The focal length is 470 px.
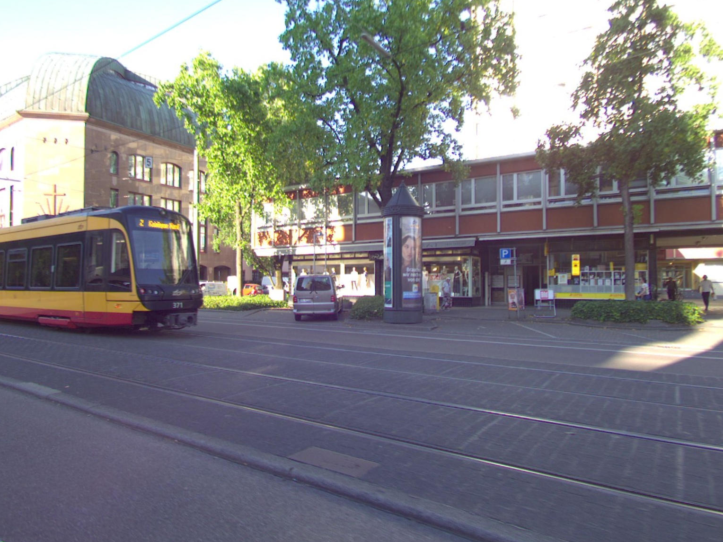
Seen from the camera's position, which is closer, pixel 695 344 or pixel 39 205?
pixel 695 344

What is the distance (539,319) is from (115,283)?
16285mm

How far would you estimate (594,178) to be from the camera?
20.0 m

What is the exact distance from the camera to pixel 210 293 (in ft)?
38.5

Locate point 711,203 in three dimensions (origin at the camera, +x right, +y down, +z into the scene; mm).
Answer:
(14947, -2799, 21299)

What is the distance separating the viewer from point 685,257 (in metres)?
48.6

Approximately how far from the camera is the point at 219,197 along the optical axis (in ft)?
102

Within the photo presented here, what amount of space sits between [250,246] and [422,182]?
45.1 ft

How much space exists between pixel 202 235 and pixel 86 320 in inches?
153

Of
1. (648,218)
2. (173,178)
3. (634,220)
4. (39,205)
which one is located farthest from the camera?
(173,178)

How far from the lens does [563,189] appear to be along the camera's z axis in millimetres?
28298

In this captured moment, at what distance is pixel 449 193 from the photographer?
2732 cm

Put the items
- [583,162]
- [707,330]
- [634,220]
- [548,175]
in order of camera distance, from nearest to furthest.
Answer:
[707,330]
[634,220]
[583,162]
[548,175]

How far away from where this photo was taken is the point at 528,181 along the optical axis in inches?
991

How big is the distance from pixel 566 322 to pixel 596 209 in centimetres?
734

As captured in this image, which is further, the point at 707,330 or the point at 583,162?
the point at 583,162

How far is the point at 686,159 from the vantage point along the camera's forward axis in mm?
18506

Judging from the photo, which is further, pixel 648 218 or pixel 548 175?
pixel 548 175

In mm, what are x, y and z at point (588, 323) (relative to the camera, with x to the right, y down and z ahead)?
(8518, 1912, 18428)

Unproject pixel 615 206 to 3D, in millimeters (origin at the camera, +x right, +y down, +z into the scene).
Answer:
(11907, -2939, 23078)

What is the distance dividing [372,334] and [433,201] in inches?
571

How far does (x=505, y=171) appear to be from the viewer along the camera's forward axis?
25598mm

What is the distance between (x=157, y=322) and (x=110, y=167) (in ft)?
129
